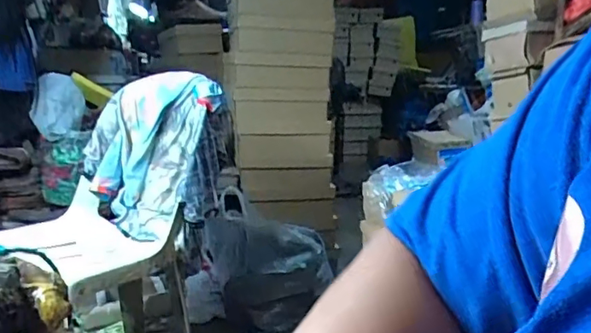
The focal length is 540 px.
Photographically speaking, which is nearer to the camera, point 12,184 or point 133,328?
point 133,328

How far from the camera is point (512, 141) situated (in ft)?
0.859

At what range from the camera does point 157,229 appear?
4.088 ft

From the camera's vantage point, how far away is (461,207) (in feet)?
0.933

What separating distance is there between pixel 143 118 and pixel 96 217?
0.268 meters

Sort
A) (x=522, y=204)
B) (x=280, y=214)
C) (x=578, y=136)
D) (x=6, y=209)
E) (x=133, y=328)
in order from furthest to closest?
(x=280, y=214) > (x=6, y=209) > (x=133, y=328) > (x=522, y=204) > (x=578, y=136)

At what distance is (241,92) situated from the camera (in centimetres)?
183.4

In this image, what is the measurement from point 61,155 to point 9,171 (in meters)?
0.166

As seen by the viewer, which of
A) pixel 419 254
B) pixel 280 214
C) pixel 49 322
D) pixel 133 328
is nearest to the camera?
pixel 419 254

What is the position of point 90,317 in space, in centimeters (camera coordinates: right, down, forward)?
(-59.1, 43.6, 156.2)

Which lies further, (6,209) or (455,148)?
(455,148)

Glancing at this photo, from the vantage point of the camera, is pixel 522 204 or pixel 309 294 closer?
pixel 522 204

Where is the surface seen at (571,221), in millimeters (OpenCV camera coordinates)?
(105, 21, 206)

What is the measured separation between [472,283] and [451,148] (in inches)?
83.35

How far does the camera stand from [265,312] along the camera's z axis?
5.385ft

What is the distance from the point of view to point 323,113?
6.455ft

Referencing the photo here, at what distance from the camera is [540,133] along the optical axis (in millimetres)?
242

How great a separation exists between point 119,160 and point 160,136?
0.145 metres

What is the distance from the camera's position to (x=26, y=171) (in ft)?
5.726

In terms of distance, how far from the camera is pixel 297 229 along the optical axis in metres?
1.770

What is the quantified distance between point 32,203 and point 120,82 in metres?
0.769

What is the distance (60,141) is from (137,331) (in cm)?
68.5

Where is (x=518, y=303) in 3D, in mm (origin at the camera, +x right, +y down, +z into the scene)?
(107, 66, 259)
